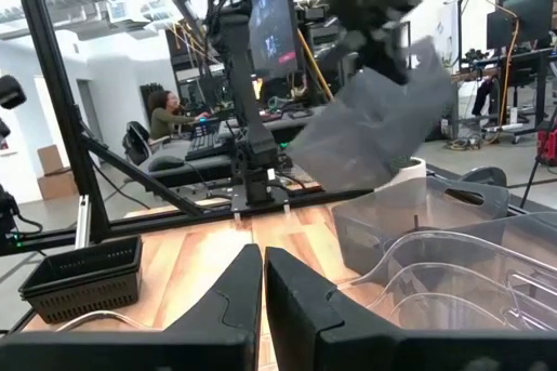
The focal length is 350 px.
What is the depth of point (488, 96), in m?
3.534
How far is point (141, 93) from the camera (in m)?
4.704
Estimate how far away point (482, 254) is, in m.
0.379
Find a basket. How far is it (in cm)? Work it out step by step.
Position in the image: (84, 281)
Opposite edges: (22, 296), (138, 270)
Size in pixels = sqrt((138 - 22)^2 + (296 - 270)^2) = 119 px
Real size ≈ 15.4 cm
Depth = focal length * real size / size in pixels = 350 * 15.4 / 119 = 45.3 cm
